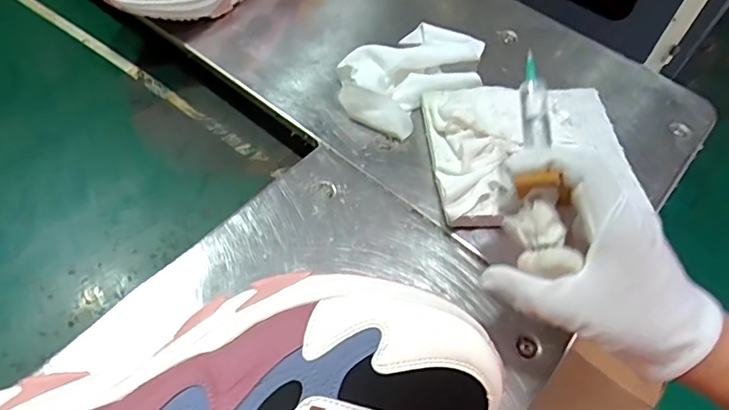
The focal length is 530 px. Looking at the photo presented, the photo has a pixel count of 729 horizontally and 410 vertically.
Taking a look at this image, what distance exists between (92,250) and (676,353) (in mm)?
389

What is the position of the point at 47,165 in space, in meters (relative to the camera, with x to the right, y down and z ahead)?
(-0.260, -0.033, 0.433)

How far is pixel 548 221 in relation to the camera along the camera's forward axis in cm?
29.2

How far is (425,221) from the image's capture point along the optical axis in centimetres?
39.2

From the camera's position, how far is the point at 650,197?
1.323 feet

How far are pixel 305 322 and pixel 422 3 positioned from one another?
18.62 inches

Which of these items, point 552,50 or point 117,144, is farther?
point 552,50

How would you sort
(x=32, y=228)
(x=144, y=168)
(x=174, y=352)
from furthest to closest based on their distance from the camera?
(x=144, y=168), (x=32, y=228), (x=174, y=352)

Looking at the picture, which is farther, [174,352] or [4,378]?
[4,378]

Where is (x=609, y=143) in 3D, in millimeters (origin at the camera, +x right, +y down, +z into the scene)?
(201, -51, 432)

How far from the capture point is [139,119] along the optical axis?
0.472m

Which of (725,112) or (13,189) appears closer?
(13,189)

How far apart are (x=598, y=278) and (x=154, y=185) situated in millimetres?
337

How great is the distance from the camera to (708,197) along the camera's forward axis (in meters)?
1.177

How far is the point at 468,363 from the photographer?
9.64 inches

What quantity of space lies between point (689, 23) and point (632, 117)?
3.739ft

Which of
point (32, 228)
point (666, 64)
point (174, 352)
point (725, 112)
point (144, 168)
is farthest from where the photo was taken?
point (725, 112)

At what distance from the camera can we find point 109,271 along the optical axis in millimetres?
387

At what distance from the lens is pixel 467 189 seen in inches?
15.10

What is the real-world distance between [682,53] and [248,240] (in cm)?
148.7

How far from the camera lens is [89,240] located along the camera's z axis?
0.399 m

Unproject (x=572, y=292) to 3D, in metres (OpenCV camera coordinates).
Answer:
(0.112, 0.047, 0.284)

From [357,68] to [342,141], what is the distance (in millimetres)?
67
